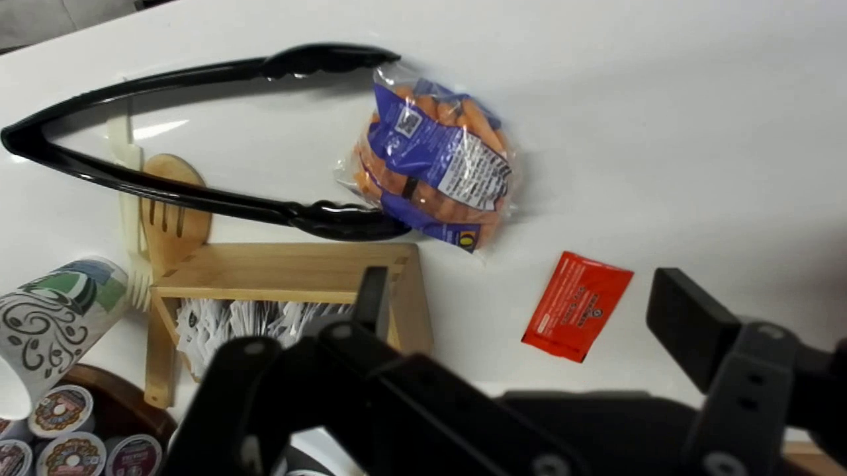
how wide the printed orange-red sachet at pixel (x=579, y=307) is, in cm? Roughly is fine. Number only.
5
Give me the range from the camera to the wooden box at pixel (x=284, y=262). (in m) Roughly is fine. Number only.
0.33
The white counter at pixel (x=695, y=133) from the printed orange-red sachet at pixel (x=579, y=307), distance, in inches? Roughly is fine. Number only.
5
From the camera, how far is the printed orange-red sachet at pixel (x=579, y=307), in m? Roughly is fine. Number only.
0.32
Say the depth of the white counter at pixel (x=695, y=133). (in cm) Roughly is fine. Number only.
25
